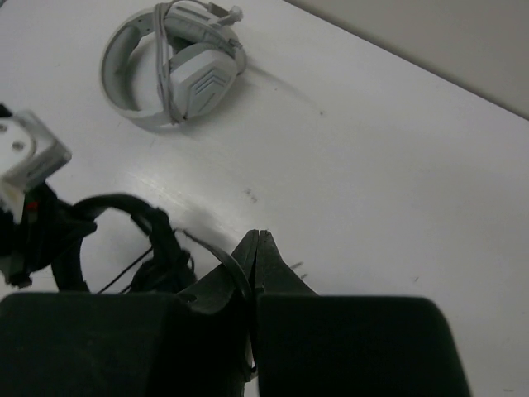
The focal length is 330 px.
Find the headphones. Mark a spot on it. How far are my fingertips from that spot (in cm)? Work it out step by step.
Where the fingertips would meet: pixel (258, 237), depth ~ 14.9 cm
Headphones: pixel (197, 76), depth ~ 41.8 cm
Ahead = object depth - fingertip depth = 41.8 - 14.9 = 26.9 cm
Right of the fingertips ~ -9.1 cm
Down from the fingertips ~ -17.4 cm
Distance = sqrt(ahead**2 + right**2 + down**2) = sqrt(26.9**2 + (-9.1)**2 + (-17.4)**2) = 33.3 cm
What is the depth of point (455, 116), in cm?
49.1
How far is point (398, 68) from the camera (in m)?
0.51
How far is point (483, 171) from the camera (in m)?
0.47
